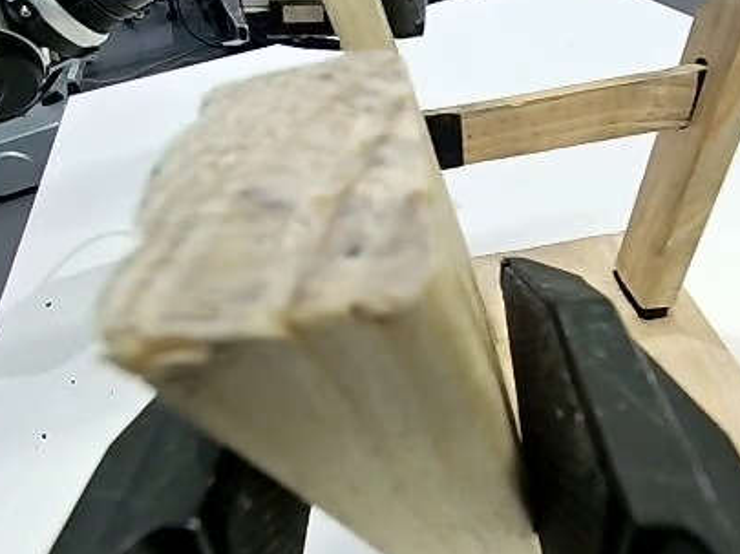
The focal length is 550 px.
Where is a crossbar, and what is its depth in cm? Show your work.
Position in the image: (576, 114)
Edges: (563, 88), (573, 145)
Apparent size = sqrt((573 - 563)^2 + (145 - 88)^2) = 58 px
Actual size: about 2.1 cm
Distance = focal length * actual size / apparent size = 550 * 2.1 / 58 = 19.9 cm
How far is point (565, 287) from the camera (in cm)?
7.7
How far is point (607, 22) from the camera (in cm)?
62.5
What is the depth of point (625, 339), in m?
0.067
